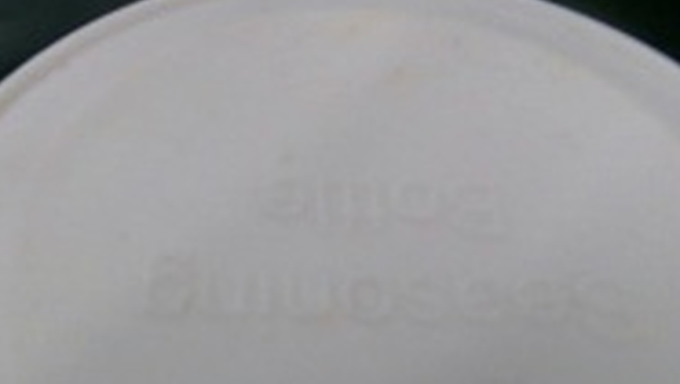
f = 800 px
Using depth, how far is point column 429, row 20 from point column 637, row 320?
44 millimetres
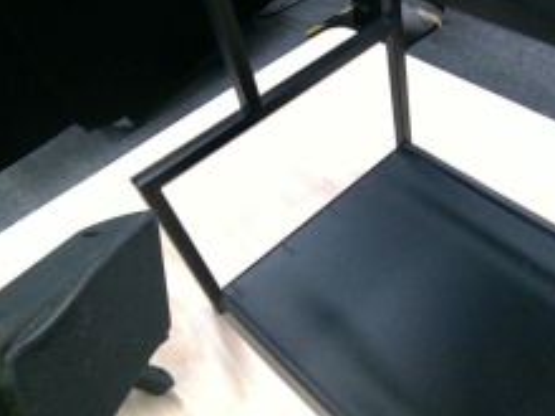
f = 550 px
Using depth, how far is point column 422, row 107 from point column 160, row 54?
1130 millimetres
